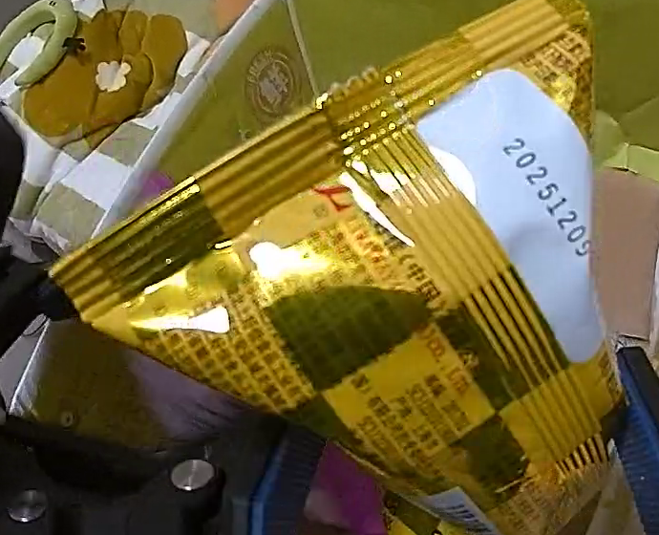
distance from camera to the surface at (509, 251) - 8.1 cm
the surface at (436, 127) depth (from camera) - 8.5 cm
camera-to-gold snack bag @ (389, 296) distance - 8.1 cm
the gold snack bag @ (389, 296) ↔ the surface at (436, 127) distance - 2.6 cm
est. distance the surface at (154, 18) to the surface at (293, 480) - 86.2 cm
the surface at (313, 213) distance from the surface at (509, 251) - 2.9 cm
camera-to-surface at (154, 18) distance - 80.8 cm
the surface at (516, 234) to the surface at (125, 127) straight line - 77.8 cm
